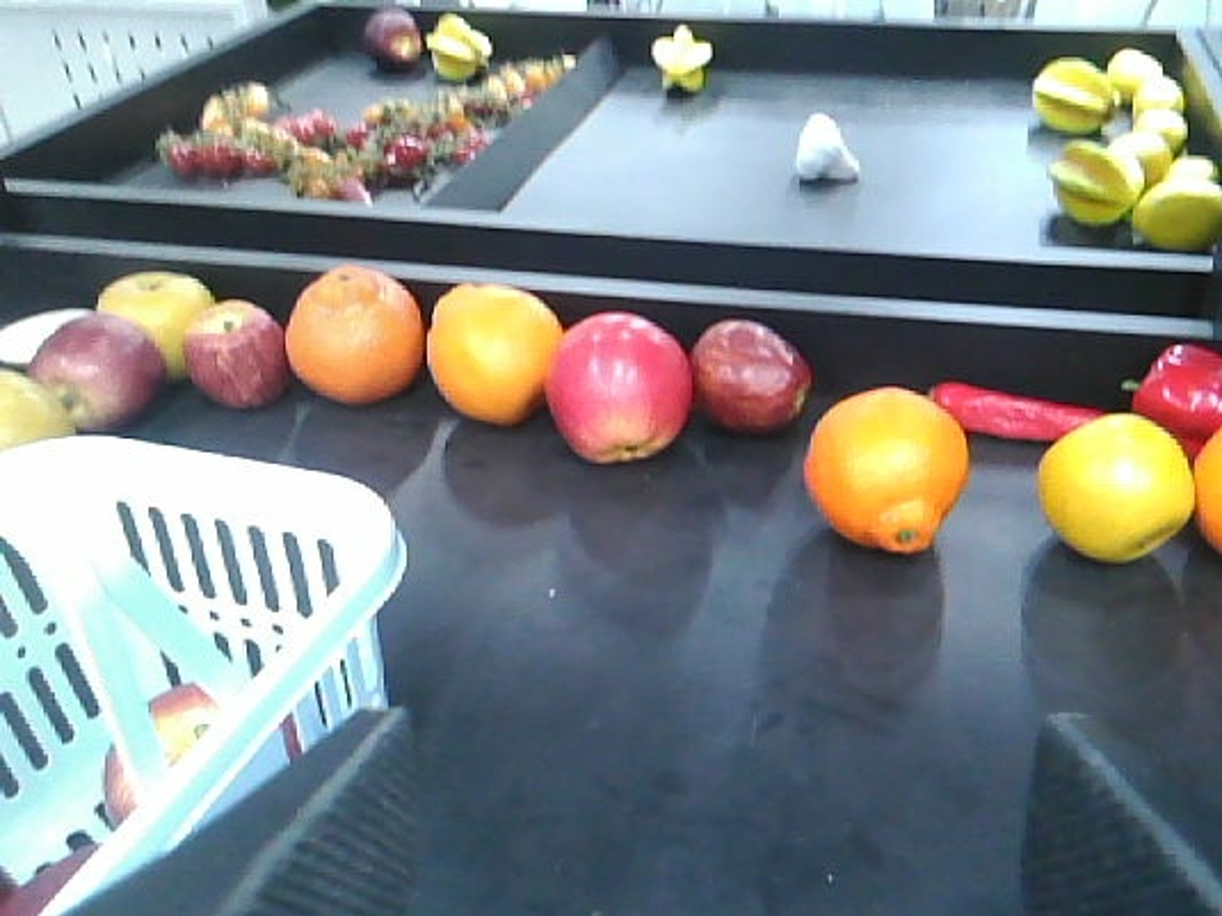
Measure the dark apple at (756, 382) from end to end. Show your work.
Actual size: about 8.1 cm
Edge pixels: (692, 350), (802, 405)
Apparent size = sqrt((802 - 692)^2 + (405 - 350)^2) = 123 px
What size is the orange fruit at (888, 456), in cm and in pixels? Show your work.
Actual size: about 9.0 cm
Edge pixels: (848, 538), (919, 395)
Apparent size = sqrt((919 - 848)^2 + (538 - 395)^2) = 160 px
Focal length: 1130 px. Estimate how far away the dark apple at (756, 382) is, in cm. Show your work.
Distance = focal length * actual size / apparent size = 1130 * 8.1 / 123 = 74.4 cm
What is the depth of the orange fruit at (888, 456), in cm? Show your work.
Distance = focal length * actual size / apparent size = 1130 * 9.0 / 160 = 63.6 cm
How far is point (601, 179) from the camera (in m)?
1.170
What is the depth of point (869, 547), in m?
0.671
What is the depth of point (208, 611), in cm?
51.1
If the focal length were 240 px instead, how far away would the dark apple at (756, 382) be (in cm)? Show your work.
Distance = focal length * actual size / apparent size = 240 * 8.1 / 123 = 15.8 cm
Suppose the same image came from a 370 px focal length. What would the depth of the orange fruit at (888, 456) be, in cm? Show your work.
Distance = focal length * actual size / apparent size = 370 * 9.0 / 160 = 20.8 cm
